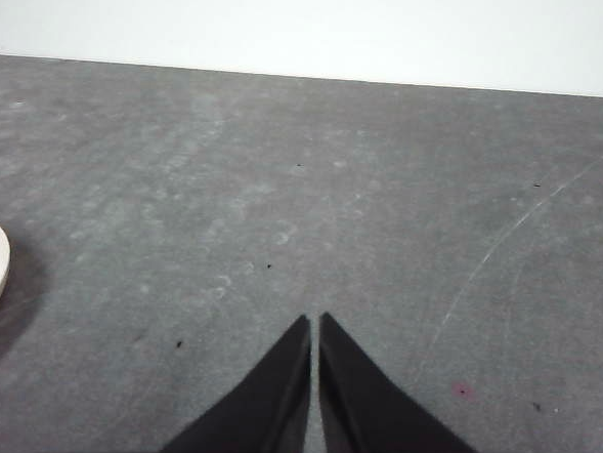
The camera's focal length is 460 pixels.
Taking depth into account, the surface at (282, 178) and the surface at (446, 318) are two hundred twelve millimetres apart.
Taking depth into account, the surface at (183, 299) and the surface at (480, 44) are five hundred fifty-nine millimetres apart.
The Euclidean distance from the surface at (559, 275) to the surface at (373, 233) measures one hundred thirty-six millimetres.
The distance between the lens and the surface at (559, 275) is three hundred twenty-eight millimetres.
